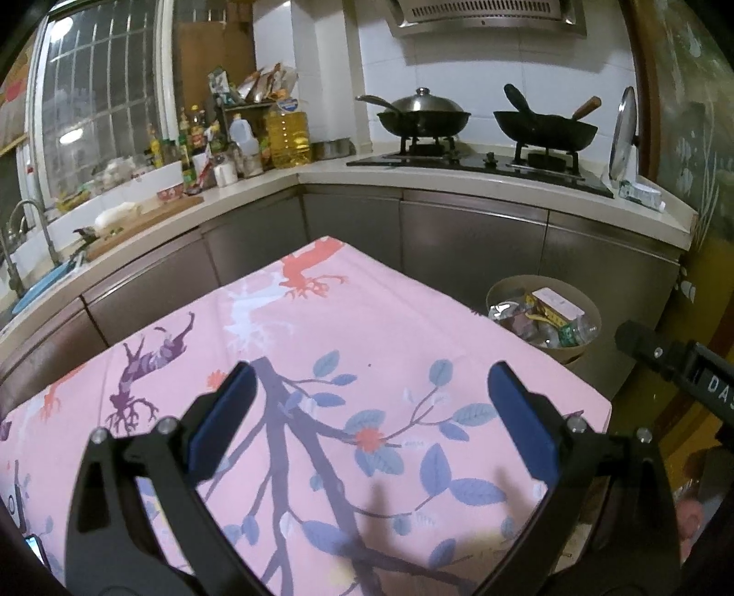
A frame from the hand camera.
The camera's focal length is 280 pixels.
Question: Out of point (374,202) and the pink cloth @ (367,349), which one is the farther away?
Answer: point (374,202)

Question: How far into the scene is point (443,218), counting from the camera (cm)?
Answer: 65.9

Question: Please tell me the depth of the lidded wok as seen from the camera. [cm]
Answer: 67.7

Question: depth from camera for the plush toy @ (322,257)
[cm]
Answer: Not in the image.

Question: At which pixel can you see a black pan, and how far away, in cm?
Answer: (546,125), 49.7 cm

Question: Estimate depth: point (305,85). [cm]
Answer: 100.8

